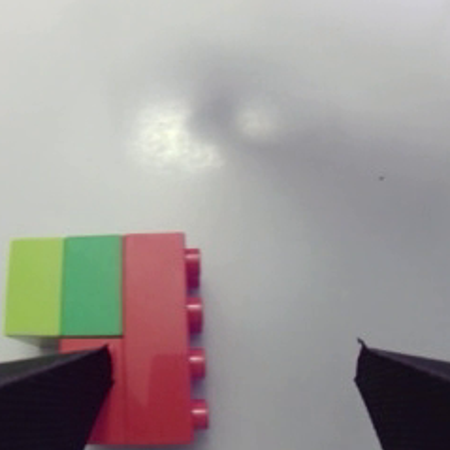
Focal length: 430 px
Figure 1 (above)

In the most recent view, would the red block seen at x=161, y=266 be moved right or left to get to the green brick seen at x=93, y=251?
Left
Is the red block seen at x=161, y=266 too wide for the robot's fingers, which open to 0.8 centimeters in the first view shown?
Yes
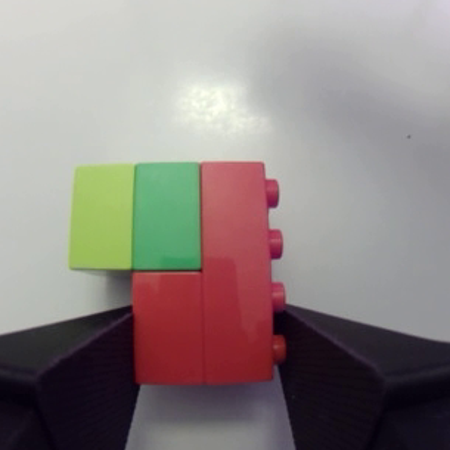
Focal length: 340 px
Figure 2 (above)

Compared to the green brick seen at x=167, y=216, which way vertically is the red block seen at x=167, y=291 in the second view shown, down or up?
Down
